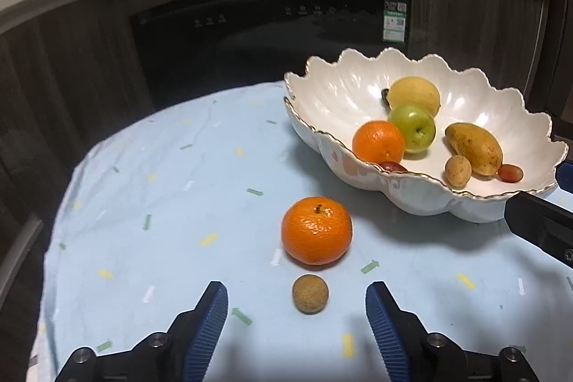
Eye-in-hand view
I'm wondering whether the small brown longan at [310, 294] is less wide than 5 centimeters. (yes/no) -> Yes
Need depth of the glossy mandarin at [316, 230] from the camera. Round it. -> 16 centimeters from the camera.
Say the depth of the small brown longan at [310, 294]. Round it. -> It's 15 centimeters away.
